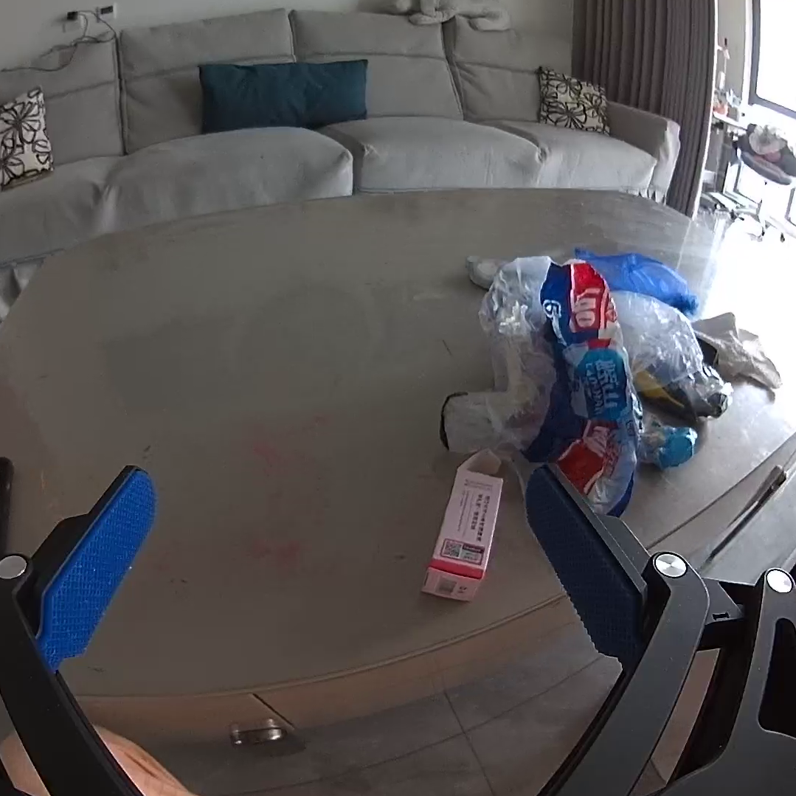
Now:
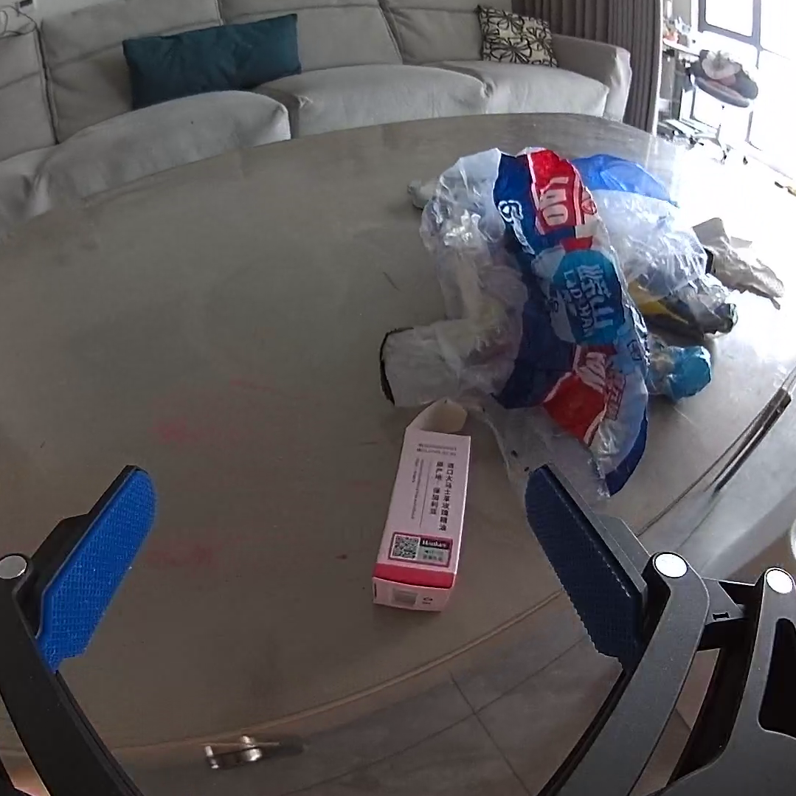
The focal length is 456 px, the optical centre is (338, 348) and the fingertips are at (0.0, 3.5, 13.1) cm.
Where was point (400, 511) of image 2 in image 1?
[450, 525]
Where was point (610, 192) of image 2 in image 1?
[634, 295]
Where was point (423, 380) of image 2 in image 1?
[472, 434]
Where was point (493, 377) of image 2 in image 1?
[523, 437]
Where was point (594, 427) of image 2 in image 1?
[592, 482]
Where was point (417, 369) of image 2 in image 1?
[469, 426]
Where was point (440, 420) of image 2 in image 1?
[482, 465]
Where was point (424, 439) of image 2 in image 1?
[470, 477]
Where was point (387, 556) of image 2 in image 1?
[439, 554]
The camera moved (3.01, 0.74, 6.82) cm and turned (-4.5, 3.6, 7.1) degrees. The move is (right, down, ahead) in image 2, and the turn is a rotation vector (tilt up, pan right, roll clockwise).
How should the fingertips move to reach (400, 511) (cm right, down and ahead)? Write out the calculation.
In image 1: (450, 525)
Lens distortion: too large to triangulate
Estimated depth: about 15.3 cm
Right of the camera: about 2.2 cm
Down from the camera: about 5.8 cm
From the fingertips = (right, down, depth) - fingertips = (2.2, 5.8, 15.3) - (0.0, 3.5, 13.1) = (2.2, 2.3, 2.2) cm
If I closed now, would that point be between the fingertips? no
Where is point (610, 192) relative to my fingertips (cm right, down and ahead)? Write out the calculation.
In image 1: (634, 295)
Lens distortion: too large to triangulate
Estimated depth: about 25.3 cm
Right of the camera: about 18.3 cm
Down from the camera: about -10.5 cm
From the fingertips = (right, down, depth) - fingertips = (18.3, -10.5, 25.3) - (0.0, 3.5, 13.1) = (18.3, -14.0, 12.2) cm
If I closed now, would that point be between the fingertips? no
